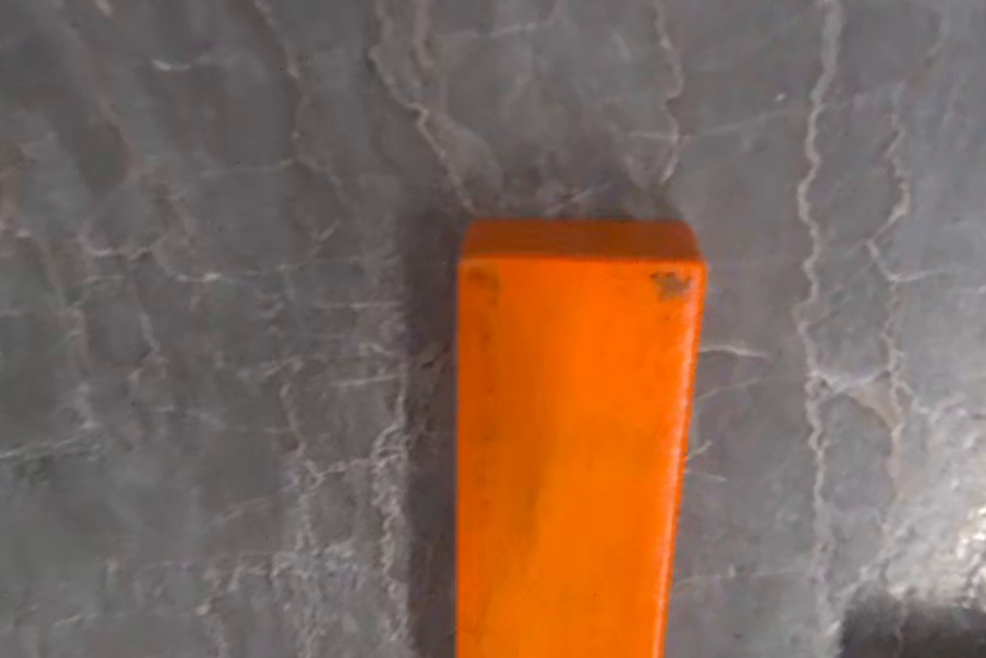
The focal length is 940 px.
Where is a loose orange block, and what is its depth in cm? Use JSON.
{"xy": [570, 521], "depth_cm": 12.7}
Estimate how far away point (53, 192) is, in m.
0.14
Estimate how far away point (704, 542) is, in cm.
14.1
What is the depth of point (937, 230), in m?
0.12
